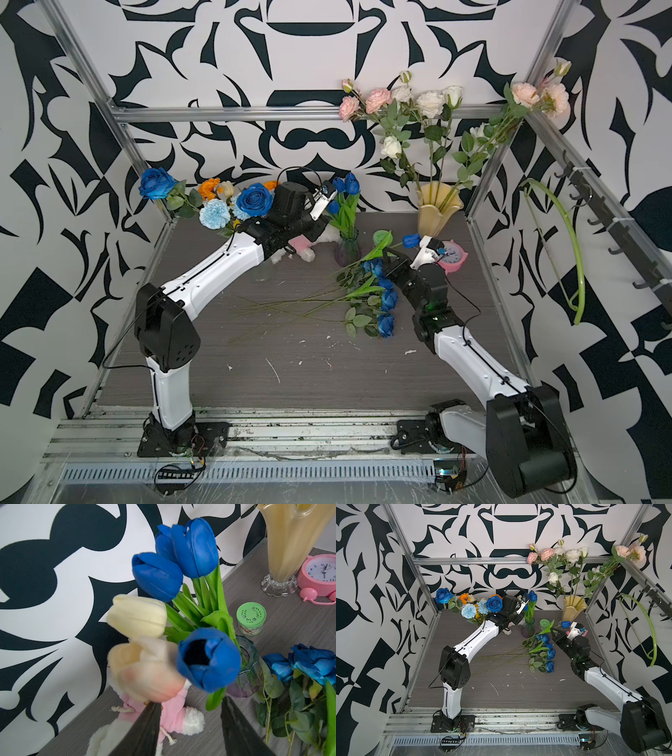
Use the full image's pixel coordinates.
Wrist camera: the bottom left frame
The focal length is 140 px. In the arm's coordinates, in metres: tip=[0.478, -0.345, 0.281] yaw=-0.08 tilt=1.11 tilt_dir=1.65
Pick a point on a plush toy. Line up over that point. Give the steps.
Plush toy: at (175, 719)
Where the gripper would land: (188, 705)
Offset right in the image ≈ -0.096 m
Offset up in the image ≈ 0.005 m, after correcting for the viewing angle (in raw pixels, the point is below the landing spot)
Image right, in the arm's axes = (cos(yaw), sin(yaw)) = (cos(-0.08), sin(-0.08)) = (0.997, -0.080)
Image up, in the arm's axes = (-sin(yaw), cos(yaw)) = (0.080, 0.997)
Move = offset right × image right + offset up × image up = -0.096 × (0.997, -0.080) + 0.005 × (0.080, 0.997) = (-0.095, 0.013) m
Goal = tip + move = (0.478, -0.345) + (-0.095, 0.013) = (0.383, -0.332) m
Length of the move = √((-0.095)² + 0.013²) = 0.096 m
Lined up before moving (within 0.02 m)? 0.096 ≥ 0.02, so no
